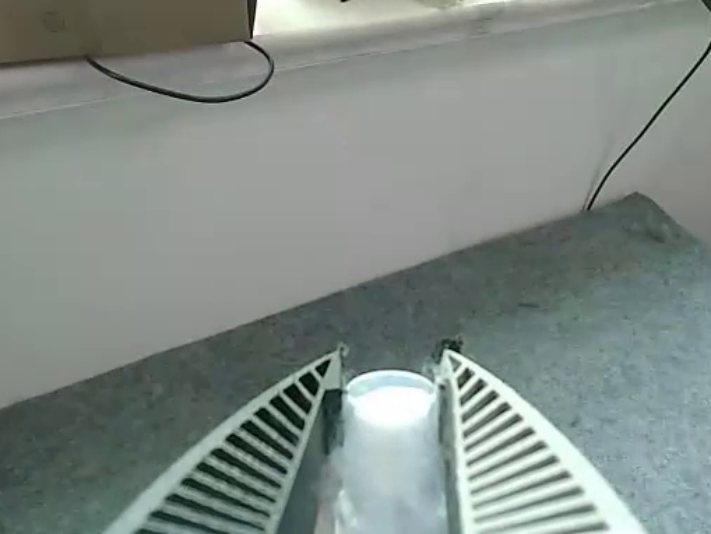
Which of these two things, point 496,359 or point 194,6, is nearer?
point 194,6

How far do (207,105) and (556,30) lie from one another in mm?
311

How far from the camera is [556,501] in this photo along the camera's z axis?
3.46 inches

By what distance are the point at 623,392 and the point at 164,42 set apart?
43.6 centimetres

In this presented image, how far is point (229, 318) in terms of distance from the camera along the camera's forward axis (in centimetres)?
55.9

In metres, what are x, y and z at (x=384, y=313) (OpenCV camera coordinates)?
(0.027, 0.044, 0.586)

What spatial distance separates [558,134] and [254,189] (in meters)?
0.32

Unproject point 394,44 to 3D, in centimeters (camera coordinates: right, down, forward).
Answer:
(2.7, -15.4, 44.0)

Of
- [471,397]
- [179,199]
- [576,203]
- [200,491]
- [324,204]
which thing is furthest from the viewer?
[576,203]

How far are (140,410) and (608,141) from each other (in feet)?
1.76

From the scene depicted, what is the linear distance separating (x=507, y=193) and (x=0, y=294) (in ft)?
1.51

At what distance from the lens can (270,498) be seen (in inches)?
3.70

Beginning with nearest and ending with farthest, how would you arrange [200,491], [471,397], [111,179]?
1. [200,491]
2. [471,397]
3. [111,179]

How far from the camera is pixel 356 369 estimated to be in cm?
53.3

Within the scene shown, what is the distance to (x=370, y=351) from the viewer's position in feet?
1.81

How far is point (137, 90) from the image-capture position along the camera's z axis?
37.4 centimetres

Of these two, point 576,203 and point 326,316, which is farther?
point 576,203

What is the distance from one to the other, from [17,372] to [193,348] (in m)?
0.13

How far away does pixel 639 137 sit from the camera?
700 mm

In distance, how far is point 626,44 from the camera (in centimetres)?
59.8

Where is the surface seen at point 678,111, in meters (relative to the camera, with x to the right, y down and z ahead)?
(0.363, -0.175, 0.707)

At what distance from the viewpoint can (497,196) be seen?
0.64 meters

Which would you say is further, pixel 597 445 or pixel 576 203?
pixel 576 203
